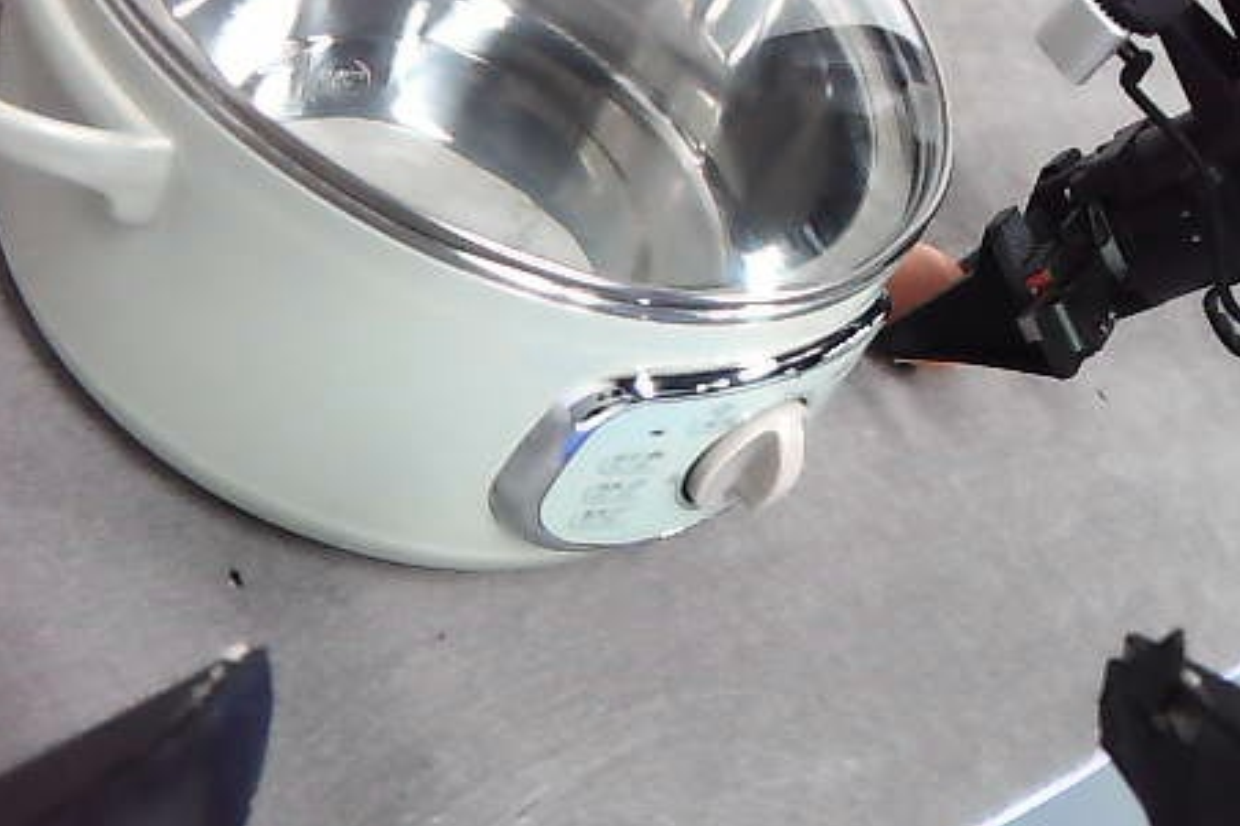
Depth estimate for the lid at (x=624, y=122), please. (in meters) approximately 0.425m
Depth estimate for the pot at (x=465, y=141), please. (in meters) approximately 0.434m
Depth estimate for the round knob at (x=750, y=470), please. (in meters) approximately 0.325m
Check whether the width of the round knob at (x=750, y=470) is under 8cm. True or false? true
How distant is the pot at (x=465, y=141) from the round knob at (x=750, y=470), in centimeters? approximately 18.2cm
